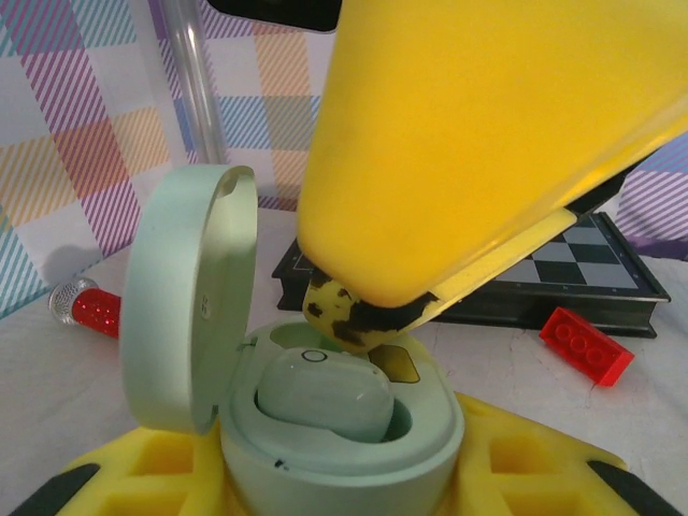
In this picture, the red brick at 585,343 is positioned, with respect to the silver cap at 67,298, to the right.
Pushing the mint-green charging case at 355,458 to the red brick at 585,343 moves it, in depth from the camera, farther
Pushing the folded checkerboard at 581,268 to the mint-green charging case at 355,458 moves it, in depth from the camera, closer
Horizontal move in the image needed to bring the mint-green charging case at 355,458 to the folded checkerboard at 581,268: right.
The answer for where the folded checkerboard at 581,268 is vertically in the image relative to the mint-green charging case at 355,458 is up.
the mint-green charging case at 355,458 is the destination; in depth from the camera, the silver cap at 67,298 goes closer
